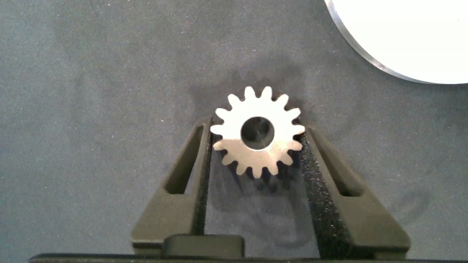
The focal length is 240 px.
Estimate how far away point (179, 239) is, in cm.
6.2
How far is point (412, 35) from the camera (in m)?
0.117
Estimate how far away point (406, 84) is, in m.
0.128
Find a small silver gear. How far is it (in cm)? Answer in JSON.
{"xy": [256, 158], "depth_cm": 11.0}
